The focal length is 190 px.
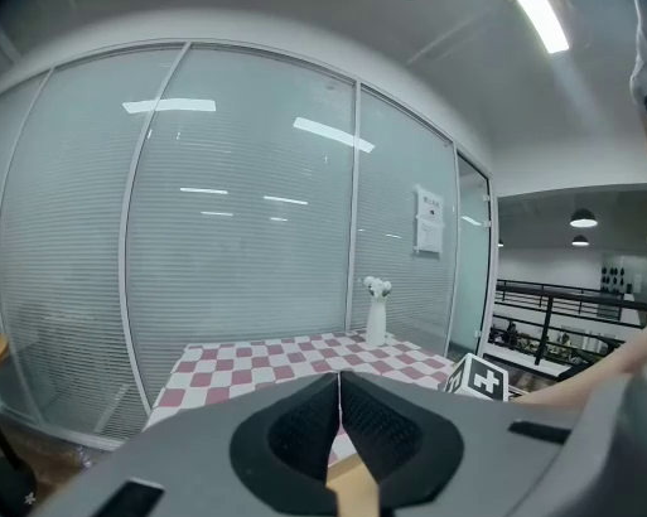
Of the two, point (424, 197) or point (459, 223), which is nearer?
point (424, 197)

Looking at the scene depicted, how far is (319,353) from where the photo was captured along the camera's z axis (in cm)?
71.5

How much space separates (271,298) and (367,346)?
49.6 centimetres

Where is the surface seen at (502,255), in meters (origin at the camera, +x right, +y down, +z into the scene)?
(5.605, -0.203, 4.596)

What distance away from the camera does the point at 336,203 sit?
0.989m

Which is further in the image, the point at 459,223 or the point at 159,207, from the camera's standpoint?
the point at 459,223

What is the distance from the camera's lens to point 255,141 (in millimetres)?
826

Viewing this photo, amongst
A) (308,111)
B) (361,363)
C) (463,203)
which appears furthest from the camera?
(463,203)

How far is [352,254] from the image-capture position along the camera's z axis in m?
1.008

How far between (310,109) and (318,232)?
71.3 cm

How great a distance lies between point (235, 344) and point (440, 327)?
4.996 feet

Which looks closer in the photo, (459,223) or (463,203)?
(459,223)

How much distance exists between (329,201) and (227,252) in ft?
1.832

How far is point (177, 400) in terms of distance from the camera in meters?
0.350

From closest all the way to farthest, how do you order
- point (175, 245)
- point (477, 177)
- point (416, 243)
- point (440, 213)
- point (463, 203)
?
point (175, 245)
point (416, 243)
point (440, 213)
point (463, 203)
point (477, 177)

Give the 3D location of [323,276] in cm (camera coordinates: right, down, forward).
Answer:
(0.0, 9.3, 96.1)

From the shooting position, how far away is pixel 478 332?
1.775 meters

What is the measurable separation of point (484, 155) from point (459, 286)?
5.506 ft

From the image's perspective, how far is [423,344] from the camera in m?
1.283

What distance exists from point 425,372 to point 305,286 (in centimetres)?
64.0

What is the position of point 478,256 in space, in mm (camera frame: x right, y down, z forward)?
(1652, -46, 1681)

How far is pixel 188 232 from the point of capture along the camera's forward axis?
724 mm

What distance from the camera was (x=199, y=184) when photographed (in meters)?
0.738
